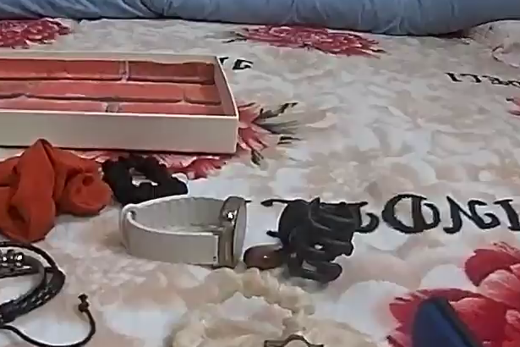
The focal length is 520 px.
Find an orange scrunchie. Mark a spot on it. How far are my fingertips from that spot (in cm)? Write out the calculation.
Where the fingertips would meet: at (199, 291), depth: about 12.9 cm
Orange scrunchie: at (25, 190), depth: about 30.9 cm
Forward = object depth - fingertip depth = 30.9 - 12.9 = 18.0 cm
Right of the fingertips: about -10.5 cm
Down from the fingertips: about -1.0 cm
Distance = sqrt(forward^2 + right^2 + down^2) = sqrt(18.0^2 + (-10.5)^2 + (-1.0)^2) = 20.9 cm
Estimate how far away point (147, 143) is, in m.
0.461
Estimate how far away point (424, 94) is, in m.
0.653
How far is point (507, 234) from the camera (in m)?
0.332
